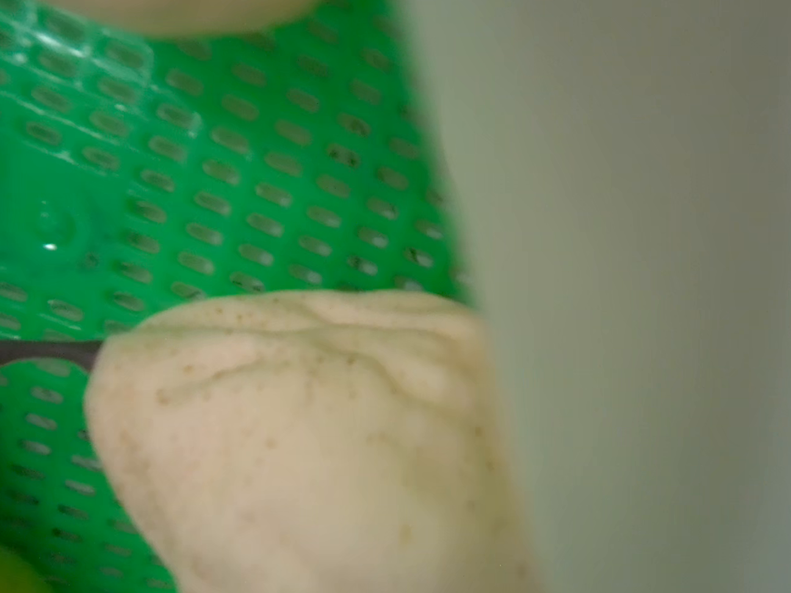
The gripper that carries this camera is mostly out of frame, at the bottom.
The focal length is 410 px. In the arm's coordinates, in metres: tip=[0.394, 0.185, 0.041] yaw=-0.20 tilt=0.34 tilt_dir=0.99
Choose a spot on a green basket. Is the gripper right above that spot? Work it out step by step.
Green basket: pixel (77, 174)
Where the gripper would land: (405, 521)
Offset right in the image: about -0.071 m
Offset up in the image: about 0.083 m
Image right, in the arm's axes = (cos(yaw), sin(yaw)) = (cos(-0.20), sin(-0.20)) = (0.980, -0.199)
Image up, in the arm's axes = (-sin(yaw), cos(yaw)) = (0.199, 0.980)
Move = offset right * image right + offset up * image up = -0.071 * (0.980, -0.199) + 0.083 * (0.199, 0.980) = (-0.053, 0.095) m
Goal = tip + move = (0.394, 0.185) + (-0.053, 0.095) = (0.341, 0.280) m
Length of the move = sqrt((-0.053)^2 + 0.095^2) = 0.109 m
Lined up (within 0.02 m)? 0.109 >= 0.02, so no
